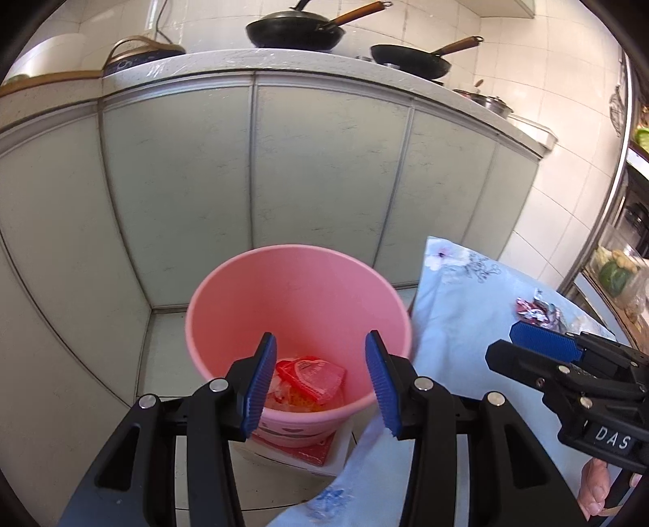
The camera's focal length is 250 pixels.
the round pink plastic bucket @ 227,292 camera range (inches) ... 11.1
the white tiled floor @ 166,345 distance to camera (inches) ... 26.1
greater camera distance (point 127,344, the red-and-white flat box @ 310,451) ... point 127,344
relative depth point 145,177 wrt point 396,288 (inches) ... -20.5
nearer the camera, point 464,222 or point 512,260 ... point 464,222
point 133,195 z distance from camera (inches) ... 18.3
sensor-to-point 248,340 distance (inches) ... 13.5
